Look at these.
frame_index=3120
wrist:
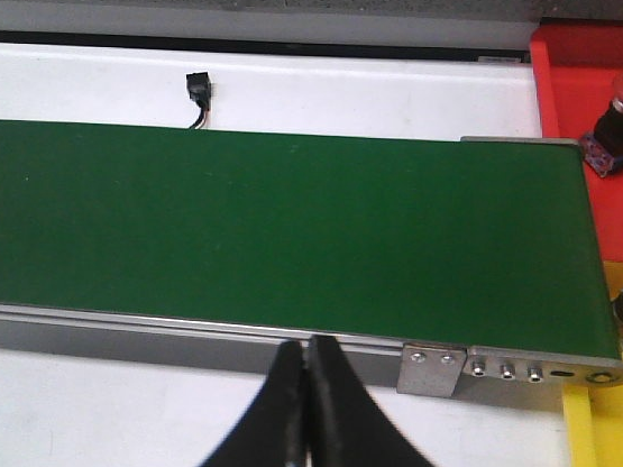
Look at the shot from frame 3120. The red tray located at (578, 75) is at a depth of 50.2 centimetres.
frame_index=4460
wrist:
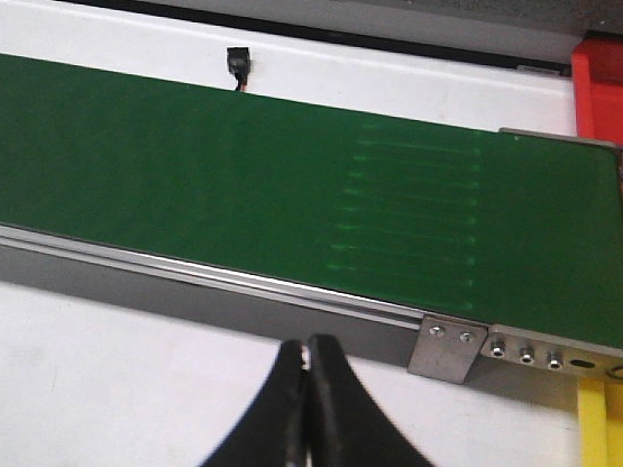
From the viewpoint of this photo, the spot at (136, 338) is 35.7 centimetres away.
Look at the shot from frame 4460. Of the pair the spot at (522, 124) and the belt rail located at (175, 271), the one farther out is the spot at (522, 124).
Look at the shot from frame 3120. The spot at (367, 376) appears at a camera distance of 33.9 centimetres.
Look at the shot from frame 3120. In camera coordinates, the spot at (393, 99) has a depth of 50.4 centimetres.
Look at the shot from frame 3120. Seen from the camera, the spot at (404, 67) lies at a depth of 52.7 centimetres.
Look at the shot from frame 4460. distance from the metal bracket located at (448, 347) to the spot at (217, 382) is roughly 14.0 centimetres
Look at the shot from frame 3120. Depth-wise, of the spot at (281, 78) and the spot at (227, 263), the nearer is the spot at (227, 263).
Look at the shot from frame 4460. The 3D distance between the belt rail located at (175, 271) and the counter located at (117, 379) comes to 8.4 centimetres.
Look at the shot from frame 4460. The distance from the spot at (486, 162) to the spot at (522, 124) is 15.2 centimetres.
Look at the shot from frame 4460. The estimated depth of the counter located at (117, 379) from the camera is 34.1 centimetres.
